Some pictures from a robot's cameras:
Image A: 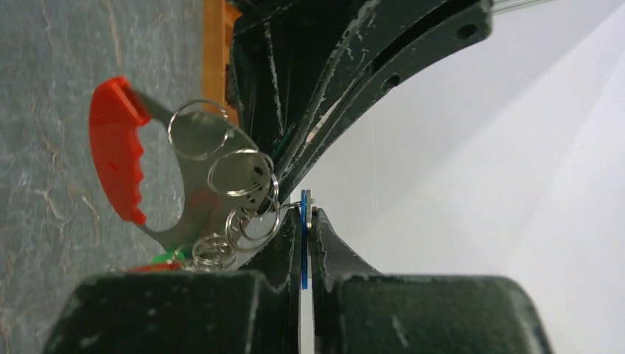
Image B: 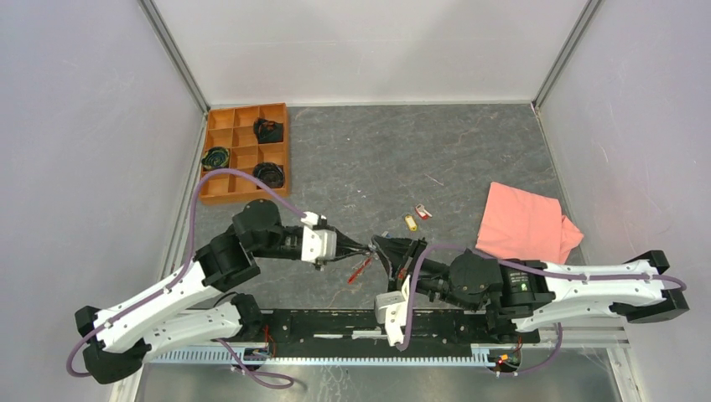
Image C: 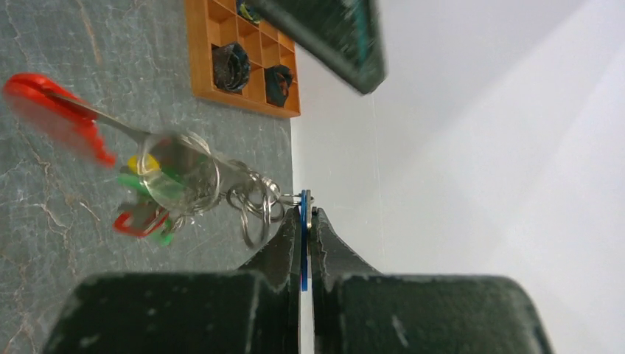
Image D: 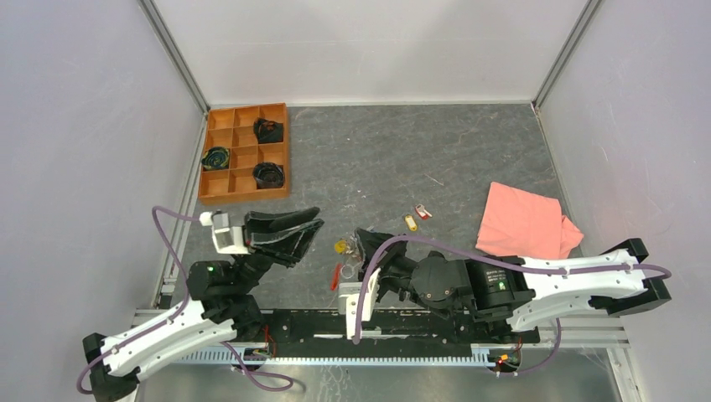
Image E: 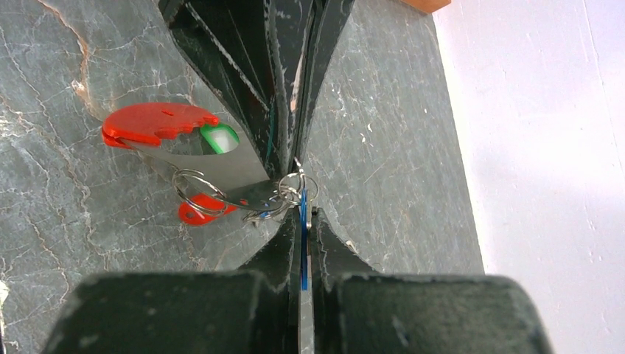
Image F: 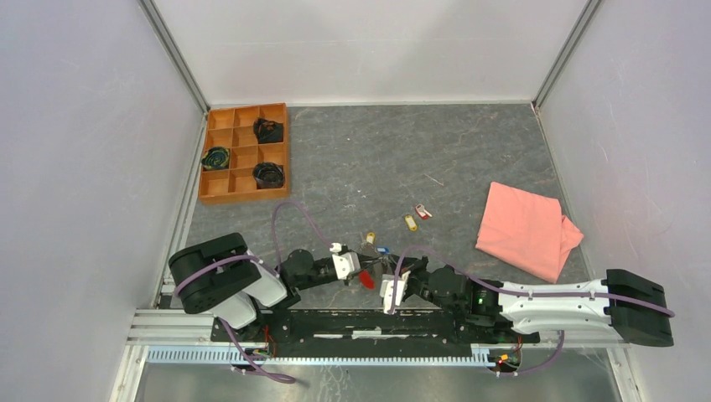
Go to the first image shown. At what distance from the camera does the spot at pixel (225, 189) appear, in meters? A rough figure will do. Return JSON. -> {"estimate_m": 0.14}
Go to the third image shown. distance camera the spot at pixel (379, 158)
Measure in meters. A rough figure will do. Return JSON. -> {"estimate_m": 0.82}
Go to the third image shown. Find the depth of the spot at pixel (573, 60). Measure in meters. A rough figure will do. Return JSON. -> {"estimate_m": 0.67}
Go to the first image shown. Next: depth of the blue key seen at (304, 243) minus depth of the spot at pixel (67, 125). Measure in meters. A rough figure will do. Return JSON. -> {"estimate_m": -0.26}
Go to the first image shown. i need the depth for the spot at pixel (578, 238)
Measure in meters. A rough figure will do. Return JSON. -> {"estimate_m": 0.66}
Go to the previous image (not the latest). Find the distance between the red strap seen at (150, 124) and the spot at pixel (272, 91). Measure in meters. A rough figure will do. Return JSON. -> {"estimate_m": 0.11}
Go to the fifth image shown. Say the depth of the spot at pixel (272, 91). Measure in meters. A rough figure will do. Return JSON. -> {"estimate_m": 0.11}
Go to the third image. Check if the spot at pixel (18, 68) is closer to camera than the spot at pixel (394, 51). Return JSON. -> {"estimate": true}
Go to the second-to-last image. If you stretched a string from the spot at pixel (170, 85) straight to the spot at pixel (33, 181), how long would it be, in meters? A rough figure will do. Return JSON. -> {"estimate_m": 0.10}
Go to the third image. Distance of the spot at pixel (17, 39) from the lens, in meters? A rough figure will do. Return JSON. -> {"estimate_m": 0.35}
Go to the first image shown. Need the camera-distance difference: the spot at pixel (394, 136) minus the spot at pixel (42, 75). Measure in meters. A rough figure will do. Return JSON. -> {"estimate_m": 0.50}
